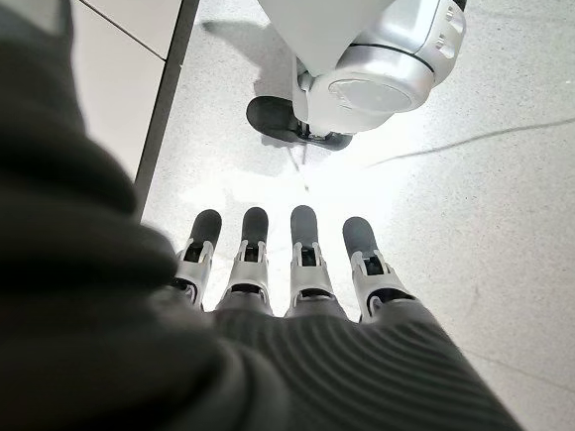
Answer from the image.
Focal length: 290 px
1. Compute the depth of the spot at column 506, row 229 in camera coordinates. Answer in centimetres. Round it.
52 centimeters.
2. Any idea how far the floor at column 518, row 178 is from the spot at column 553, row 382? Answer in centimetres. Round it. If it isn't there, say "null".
36 centimeters.
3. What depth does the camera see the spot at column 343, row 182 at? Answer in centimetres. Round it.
53 centimeters.
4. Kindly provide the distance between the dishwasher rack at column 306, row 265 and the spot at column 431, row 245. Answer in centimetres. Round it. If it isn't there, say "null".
null
